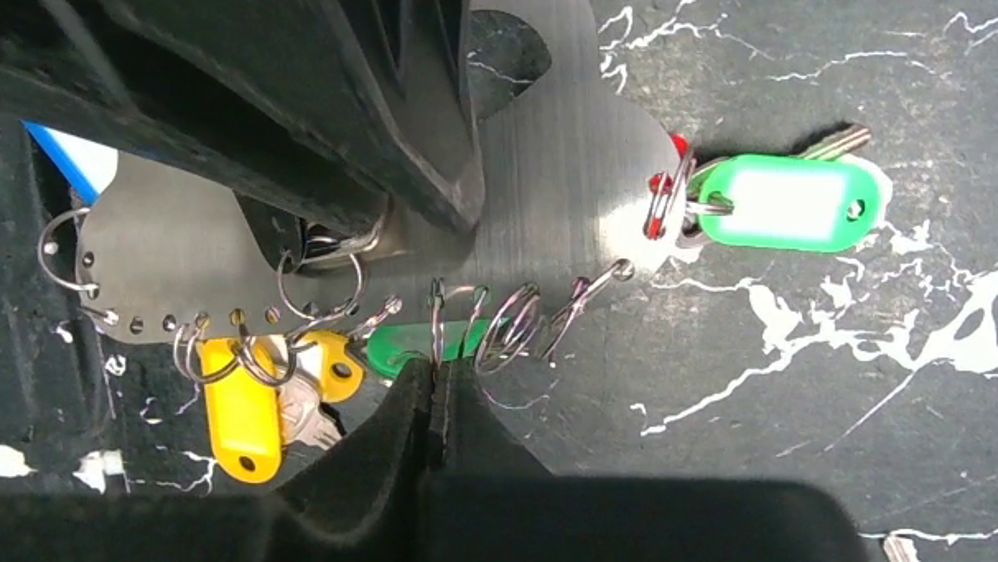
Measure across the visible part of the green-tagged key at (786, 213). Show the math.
Physical span: about 2.1 cm
Edges: (784, 247), (790, 157)
Span in pixels = sqrt((790 - 784)^2 + (247 - 157)^2) = 90 px
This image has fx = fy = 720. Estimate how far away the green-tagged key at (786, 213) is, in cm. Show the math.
Depth = focal length * physical span / span in pixels = 720 * 2.1 / 90 = 16.8 cm
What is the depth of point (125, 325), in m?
0.169
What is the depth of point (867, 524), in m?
0.203
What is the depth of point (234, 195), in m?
0.161
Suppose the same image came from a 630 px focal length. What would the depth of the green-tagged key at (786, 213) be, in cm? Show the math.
Depth = focal length * physical span / span in pixels = 630 * 2.1 / 90 = 14.7 cm
